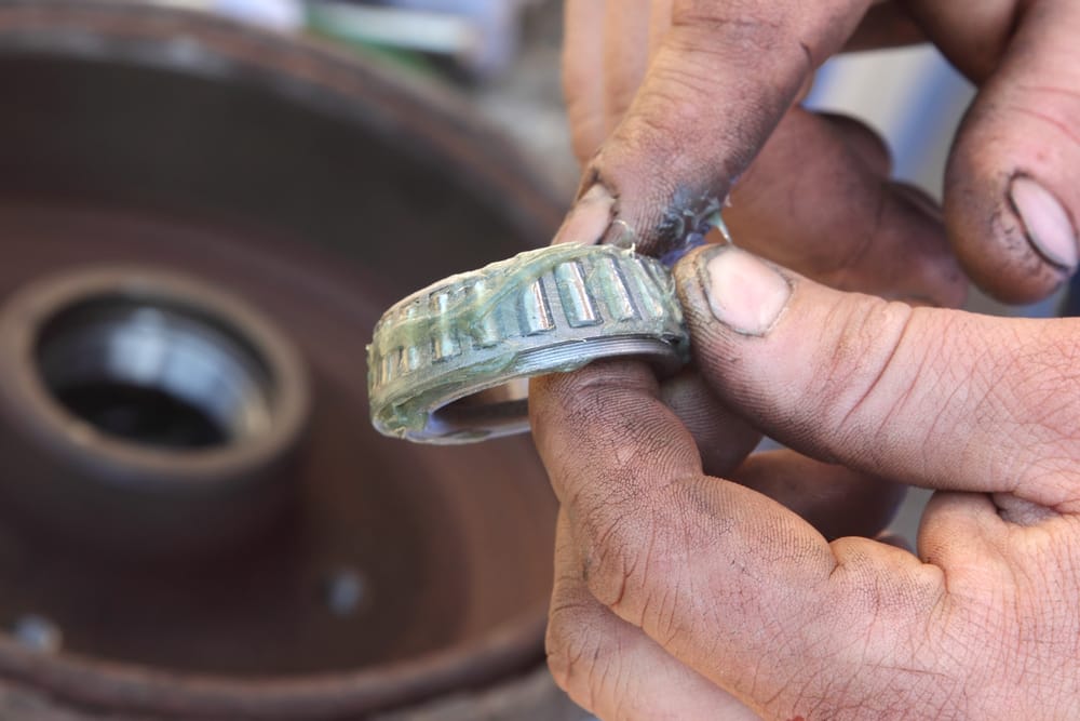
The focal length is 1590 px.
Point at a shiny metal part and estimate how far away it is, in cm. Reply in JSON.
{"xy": [515, 337], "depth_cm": 20.8}
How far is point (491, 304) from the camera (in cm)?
20.9
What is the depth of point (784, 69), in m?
0.240
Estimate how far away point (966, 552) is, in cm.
21.2
